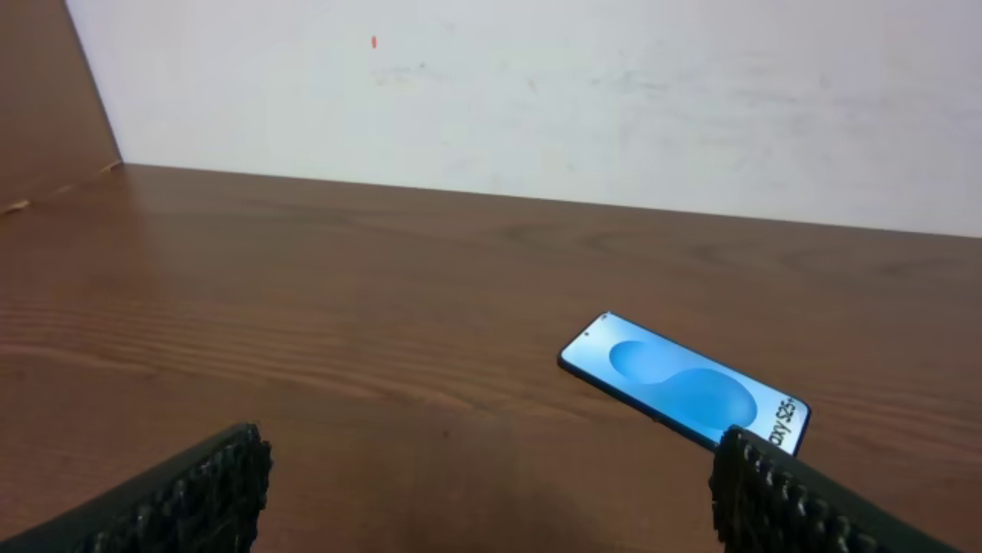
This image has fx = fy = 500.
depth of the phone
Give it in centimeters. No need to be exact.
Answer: 33 cm.
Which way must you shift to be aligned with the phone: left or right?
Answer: Right.
